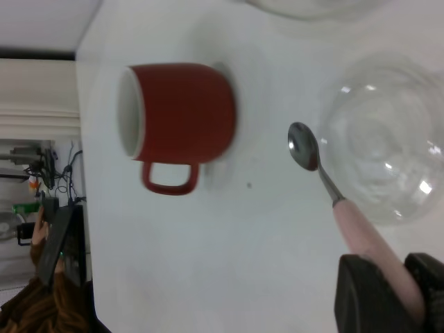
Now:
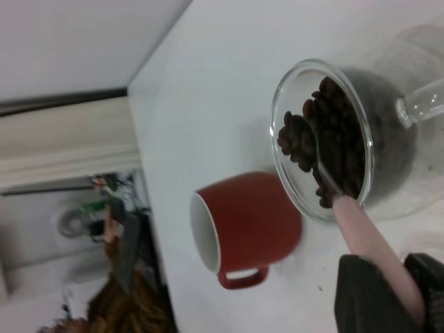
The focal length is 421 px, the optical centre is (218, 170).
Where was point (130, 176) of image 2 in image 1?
[69, 166]
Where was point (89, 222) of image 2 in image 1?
[18, 224]
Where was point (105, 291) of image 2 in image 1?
[23, 296]
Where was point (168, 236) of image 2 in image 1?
[98, 205]
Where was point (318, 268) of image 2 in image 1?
[246, 165]
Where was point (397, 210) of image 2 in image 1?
[331, 59]
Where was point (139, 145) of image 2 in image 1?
[81, 111]
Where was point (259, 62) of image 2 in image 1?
out of view
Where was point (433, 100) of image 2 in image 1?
out of view
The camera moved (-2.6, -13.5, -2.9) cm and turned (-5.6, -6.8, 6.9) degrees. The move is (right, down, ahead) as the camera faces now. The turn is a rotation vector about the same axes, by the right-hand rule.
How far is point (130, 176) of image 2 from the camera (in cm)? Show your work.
Match in image 1: (69, 166)
Lens distortion: small
Without the rotation = (69, 166) rotated by (5.6, 6.8, -6.9) degrees = (121, 140)
Disparity in y = 140 - 176 = -36 px
Pixels from centre = 140 - 170 = -30 px
Depth = (focal length * move down - pixels from centre * move ahead) / disparity = (421 * (-13.5) - (-30) * (-2.9)) / (-36) = (-5683.5 - 87) / (-36) = -5770.5 / (-36) = 160.3 cm
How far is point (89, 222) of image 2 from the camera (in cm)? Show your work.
Match in image 1: (18, 224)
Lens distortion: small
Without the rotation = (18, 224) rotated by (5.6, 6.8, -6.9) degrees = (83, 200)
Disparity in y = 200 - 222 = -22 px
Pixels from centre = 200 - 170 = 30 px
Depth = (focal length * move down - pixels from centre * move ahead) / disparity = (421 * (-13.5) - 30 * (-2.9)) / (-22) = (-5683.5 - (-87)) / (-22) = -5596.5 / (-22) = 254.4 cm
